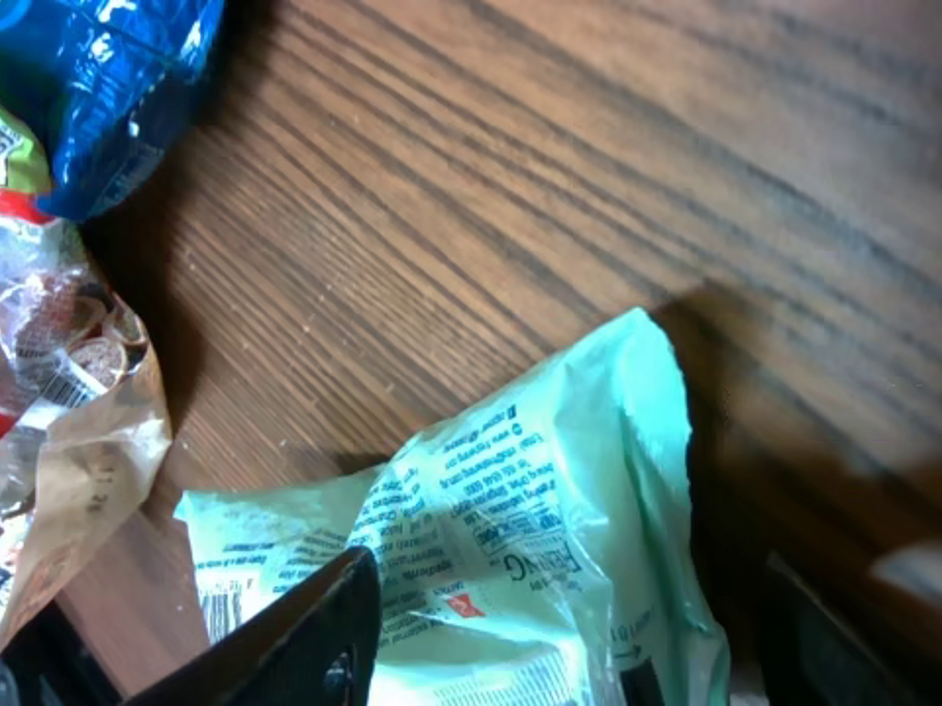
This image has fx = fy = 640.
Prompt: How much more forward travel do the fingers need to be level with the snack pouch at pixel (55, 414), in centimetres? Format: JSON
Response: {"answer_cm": 7.5}

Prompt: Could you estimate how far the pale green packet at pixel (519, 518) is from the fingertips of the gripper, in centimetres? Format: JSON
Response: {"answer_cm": 1.6}

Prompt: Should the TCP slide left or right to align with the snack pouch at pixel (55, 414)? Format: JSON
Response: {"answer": "left"}

